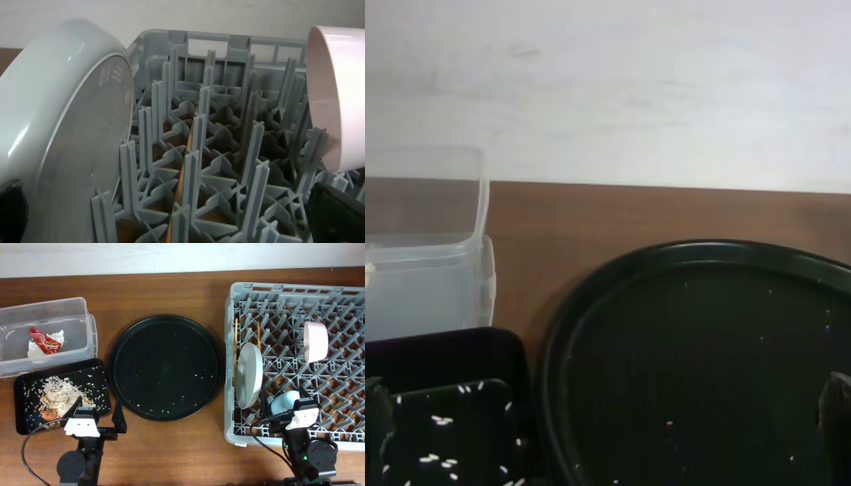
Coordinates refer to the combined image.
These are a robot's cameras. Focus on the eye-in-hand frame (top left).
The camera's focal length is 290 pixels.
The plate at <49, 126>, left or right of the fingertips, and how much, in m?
Left by 0.041 meters.
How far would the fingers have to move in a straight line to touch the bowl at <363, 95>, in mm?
Around 163 millimeters.
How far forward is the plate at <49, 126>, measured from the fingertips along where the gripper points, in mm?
Around 17 millimeters.
